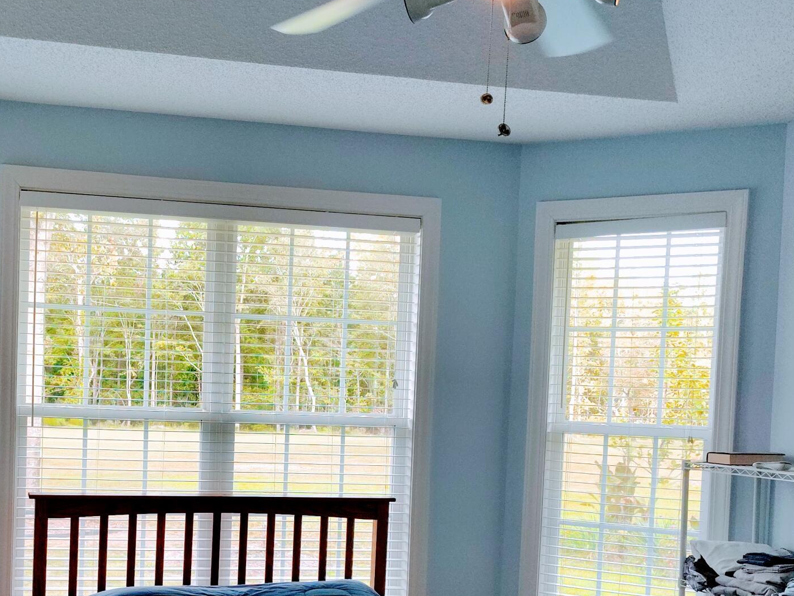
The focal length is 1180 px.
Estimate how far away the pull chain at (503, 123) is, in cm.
262.6
